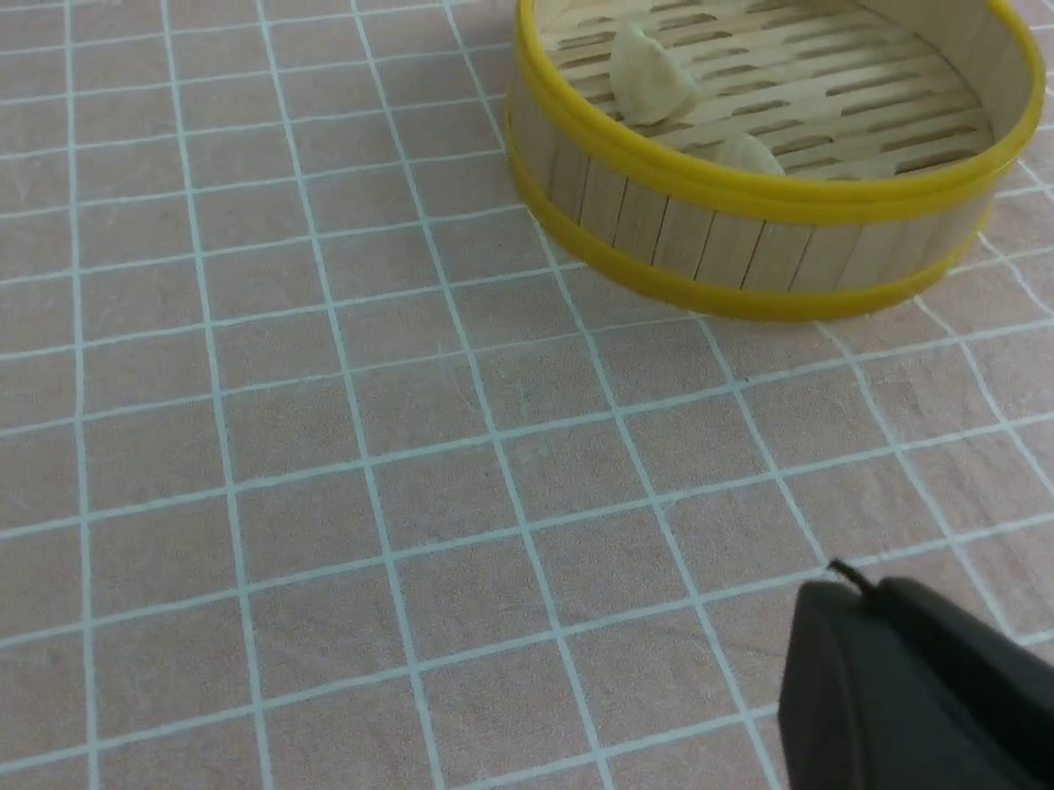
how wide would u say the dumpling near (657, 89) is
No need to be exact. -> 3cm
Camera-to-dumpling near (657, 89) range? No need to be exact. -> 42cm
